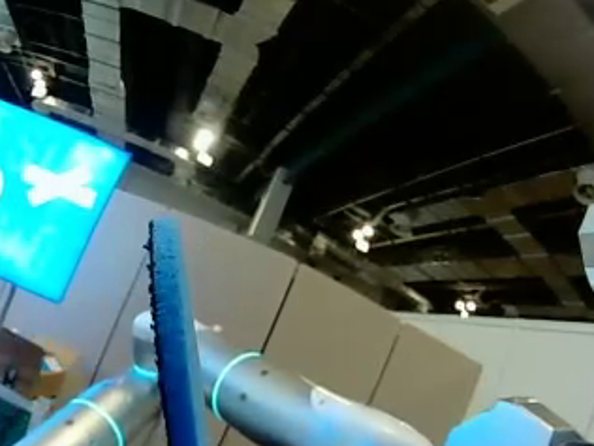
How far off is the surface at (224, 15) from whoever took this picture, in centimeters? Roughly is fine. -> 445 cm
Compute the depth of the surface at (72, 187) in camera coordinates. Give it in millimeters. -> 1330 mm
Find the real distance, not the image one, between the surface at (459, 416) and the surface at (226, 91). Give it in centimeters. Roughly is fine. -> 520 cm
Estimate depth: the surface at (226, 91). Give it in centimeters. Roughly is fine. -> 580 cm
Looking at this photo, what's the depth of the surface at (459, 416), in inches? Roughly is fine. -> 97 in
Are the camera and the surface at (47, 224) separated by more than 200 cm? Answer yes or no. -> No
